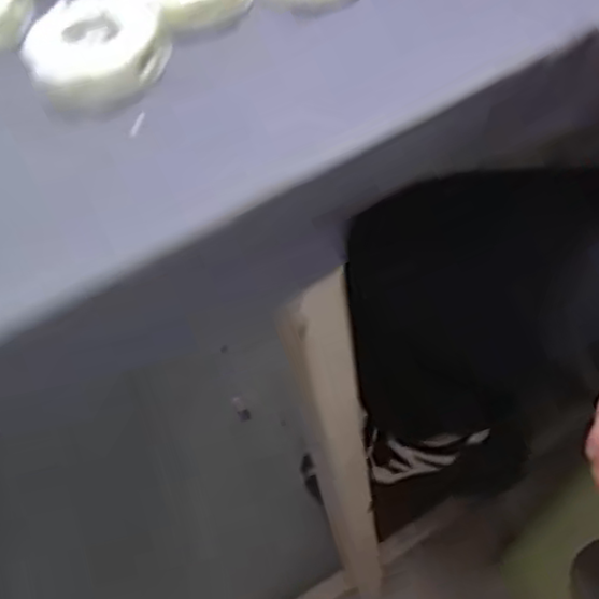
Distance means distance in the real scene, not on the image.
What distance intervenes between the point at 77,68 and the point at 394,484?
2.191ft

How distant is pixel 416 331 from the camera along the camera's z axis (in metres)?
0.639

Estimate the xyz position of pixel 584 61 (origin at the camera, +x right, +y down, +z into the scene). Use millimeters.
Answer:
(139, -116, 368)

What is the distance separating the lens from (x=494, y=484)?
0.889m

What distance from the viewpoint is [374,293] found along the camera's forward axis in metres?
0.625

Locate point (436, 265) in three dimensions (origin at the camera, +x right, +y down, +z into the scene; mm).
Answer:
(110, -28, 611)

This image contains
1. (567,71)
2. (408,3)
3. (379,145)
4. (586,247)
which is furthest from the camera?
(586,247)

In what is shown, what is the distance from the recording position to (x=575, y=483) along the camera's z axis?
0.621 meters

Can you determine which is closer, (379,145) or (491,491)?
(379,145)

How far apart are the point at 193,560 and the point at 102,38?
2.451 feet

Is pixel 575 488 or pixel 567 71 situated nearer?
pixel 567 71

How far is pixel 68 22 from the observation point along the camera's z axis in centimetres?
36.4

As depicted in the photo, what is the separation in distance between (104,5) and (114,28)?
0.052ft

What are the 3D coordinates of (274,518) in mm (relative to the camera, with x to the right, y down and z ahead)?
(-31, 275, 966)

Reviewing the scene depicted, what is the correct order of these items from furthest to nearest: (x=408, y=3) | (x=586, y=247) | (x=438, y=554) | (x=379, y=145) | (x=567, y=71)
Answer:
1. (x=438, y=554)
2. (x=586, y=247)
3. (x=408, y=3)
4. (x=567, y=71)
5. (x=379, y=145)

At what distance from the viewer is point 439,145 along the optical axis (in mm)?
355

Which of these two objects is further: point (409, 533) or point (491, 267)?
point (409, 533)

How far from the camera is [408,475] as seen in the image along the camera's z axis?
0.892 m

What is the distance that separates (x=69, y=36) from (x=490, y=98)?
0.199 m

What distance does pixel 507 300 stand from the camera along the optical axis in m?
0.622

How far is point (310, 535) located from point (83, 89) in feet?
2.420

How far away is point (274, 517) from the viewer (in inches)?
38.03

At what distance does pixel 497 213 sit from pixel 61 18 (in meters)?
0.351
